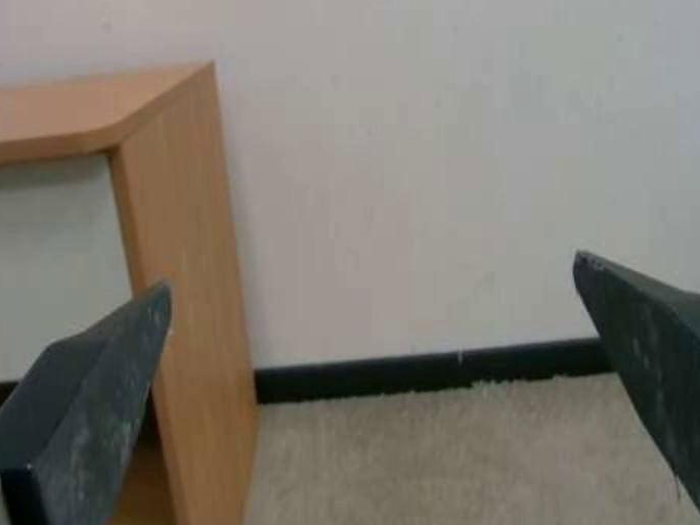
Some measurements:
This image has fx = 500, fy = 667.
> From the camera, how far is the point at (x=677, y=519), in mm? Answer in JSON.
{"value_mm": 681}
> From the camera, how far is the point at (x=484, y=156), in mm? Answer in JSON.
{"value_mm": 780}
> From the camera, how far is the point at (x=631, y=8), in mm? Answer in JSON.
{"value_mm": 723}
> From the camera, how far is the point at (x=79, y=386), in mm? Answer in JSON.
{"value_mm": 86}
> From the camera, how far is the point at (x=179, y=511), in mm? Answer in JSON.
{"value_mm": 491}
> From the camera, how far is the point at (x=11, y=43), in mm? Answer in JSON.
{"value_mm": 689}
